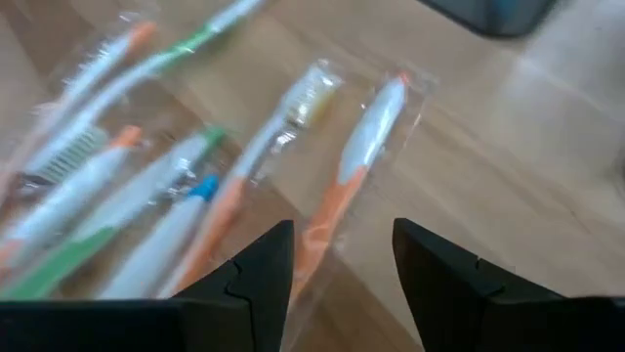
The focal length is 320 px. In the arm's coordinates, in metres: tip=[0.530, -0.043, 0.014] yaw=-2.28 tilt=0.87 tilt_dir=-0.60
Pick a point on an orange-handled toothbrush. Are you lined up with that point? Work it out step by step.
Orange-handled toothbrush: at (337, 197)
Spot straight below the gripper: (349, 242)
Gap right in the picture ≈ -0.003 m
Gap up in the picture ≈ 0.019 m
Picture right, in the arm's axes = (cos(yaw), sin(yaw)) = (cos(-2.28), sin(-2.28)) = (-0.651, -0.759)
Picture up, in the arm's axes = (-sin(yaw), cos(yaw)) = (0.759, -0.651)
Move = gap right · picture right + gap up · picture up = -0.003 · (-0.651, -0.759) + 0.019 · (0.759, -0.651) = (0.016, -0.010) m
Target = tip + move = (0.530, -0.043) + (0.016, -0.010) = (0.546, -0.053) m
Distance to move = √(0.016² + (-0.010)²) = 0.019 m
Lined up (within 0.02 m)? 0.019 < 0.02, so yes
